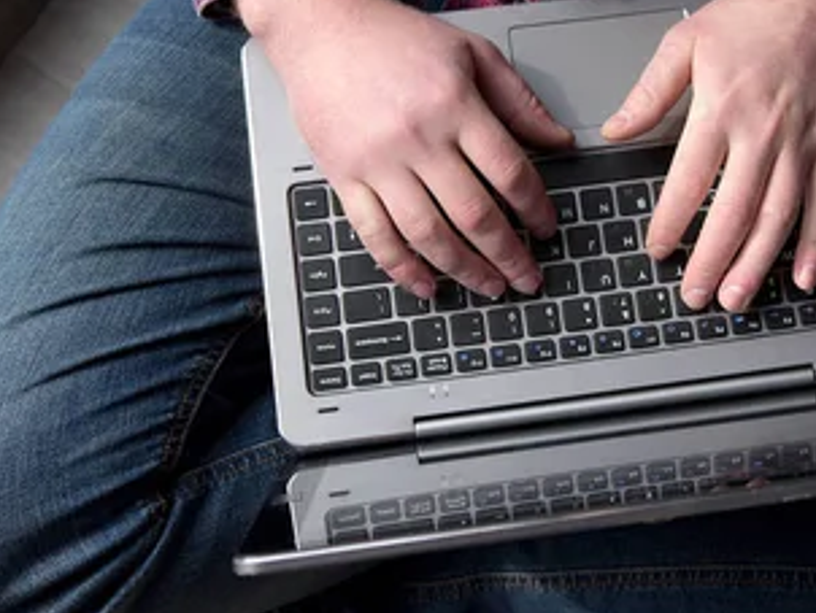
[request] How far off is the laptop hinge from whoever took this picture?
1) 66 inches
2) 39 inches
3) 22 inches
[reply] 2) 39 inches
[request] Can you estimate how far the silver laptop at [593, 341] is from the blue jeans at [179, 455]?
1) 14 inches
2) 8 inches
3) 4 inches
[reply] 2) 8 inches
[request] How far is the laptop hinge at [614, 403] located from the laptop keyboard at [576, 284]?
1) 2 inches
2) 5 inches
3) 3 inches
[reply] 1) 2 inches
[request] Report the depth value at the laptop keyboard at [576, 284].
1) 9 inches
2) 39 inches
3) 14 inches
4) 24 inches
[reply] 2) 39 inches
